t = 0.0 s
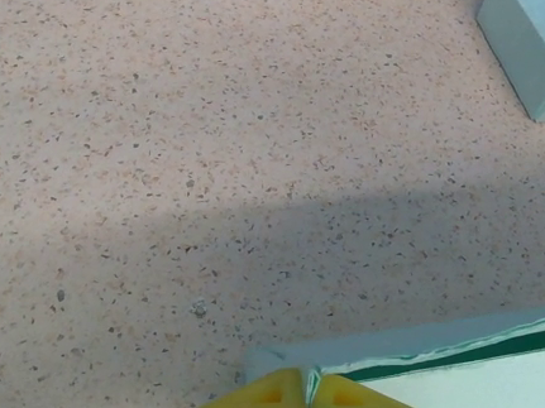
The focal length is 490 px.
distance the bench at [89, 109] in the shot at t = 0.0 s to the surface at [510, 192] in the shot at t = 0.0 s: 255 mm
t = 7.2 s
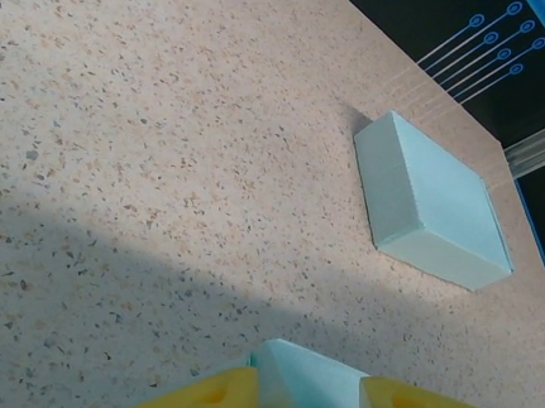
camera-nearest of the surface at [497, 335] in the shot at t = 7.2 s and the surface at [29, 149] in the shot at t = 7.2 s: the surface at [29, 149] in the shot at t = 7.2 s
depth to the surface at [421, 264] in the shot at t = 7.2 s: 378 mm
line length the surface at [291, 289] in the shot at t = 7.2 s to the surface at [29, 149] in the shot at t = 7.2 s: 145 mm
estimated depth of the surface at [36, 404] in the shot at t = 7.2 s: 162 mm
